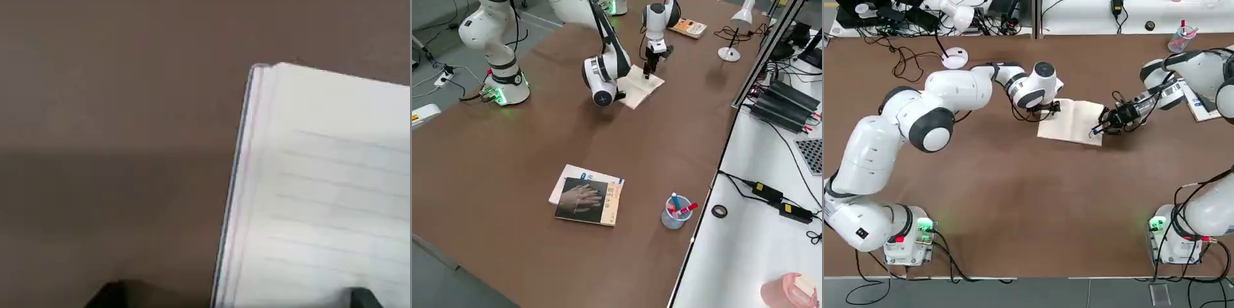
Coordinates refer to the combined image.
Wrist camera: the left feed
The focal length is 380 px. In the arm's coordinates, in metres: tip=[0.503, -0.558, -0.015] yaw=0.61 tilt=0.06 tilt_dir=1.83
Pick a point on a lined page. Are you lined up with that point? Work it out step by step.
Lined page: pixel (406, 199)
Where the gripper would land: (241, 289)
Error right in the picture ≈ 0.060 m
Error up in the picture ≈ 0.040 m
Picture right, in the arm's axes = (cos(yaw), sin(yaw)) = (cos(0.61), sin(0.61)) = (0.820, 0.573)
Picture up, in the arm's axes = (-sin(yaw), cos(yaw)) = (-0.573, 0.820)
Move = error right × picture right + error up × picture up = 0.060 × (0.820, 0.573) + 0.040 × (-0.573, 0.820) = (0.026, 0.067) m
New position = tip + move = (0.503, -0.558) + (0.026, 0.067) = (0.529, -0.491) m
Distance to move = √(0.026² + 0.067²) = 0.072 m
Lined up (within 0.02 m)? 0.072 ≥ 0.02, so no
